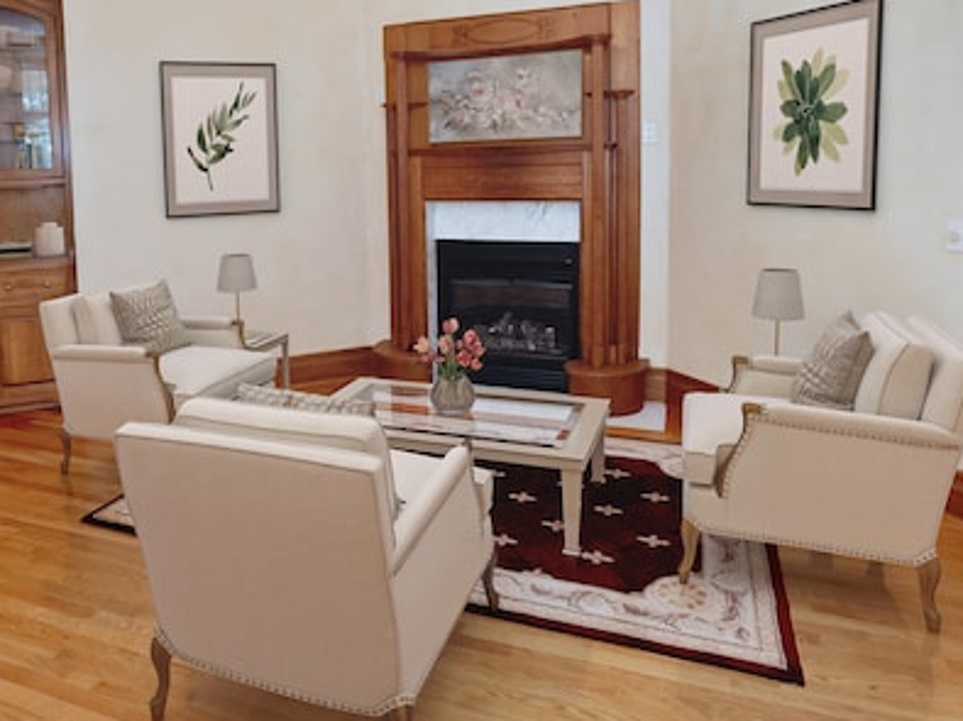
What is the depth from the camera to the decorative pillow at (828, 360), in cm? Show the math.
Edges: (853, 314), (818, 406)
True size across the view ≈ 35.8 cm
Apparent size = √((853 − 818)² + (406 − 314)²) = 98 px
Focal length ≈ 830 px
Distance = focal length × true size ÷ apparent size = 830 × 35.8 ÷ 98 = 303.2 cm
